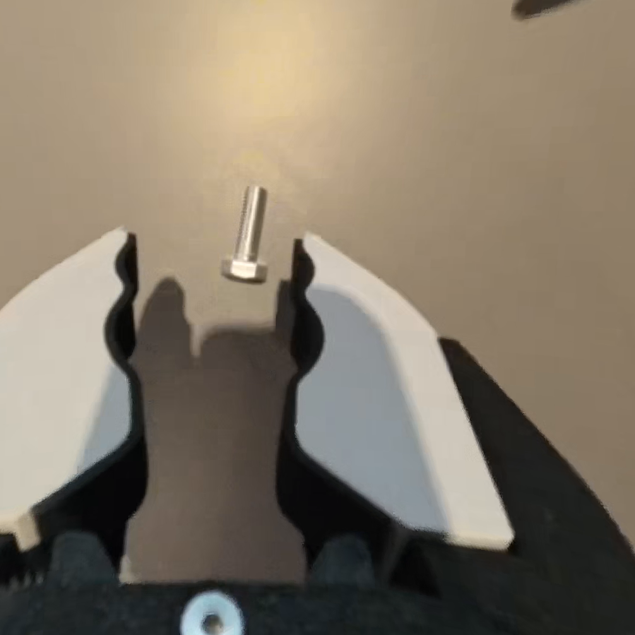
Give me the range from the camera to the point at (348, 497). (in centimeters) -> Approximately 7.0 centimeters.
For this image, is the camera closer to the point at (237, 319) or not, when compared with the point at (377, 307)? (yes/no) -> No.
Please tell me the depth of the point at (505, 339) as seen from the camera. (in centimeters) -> Approximately 23.7 centimeters.
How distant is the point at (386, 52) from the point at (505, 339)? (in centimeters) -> Approximately 12.9 centimeters.
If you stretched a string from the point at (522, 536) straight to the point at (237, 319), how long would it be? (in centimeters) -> Approximately 16.4 centimeters.
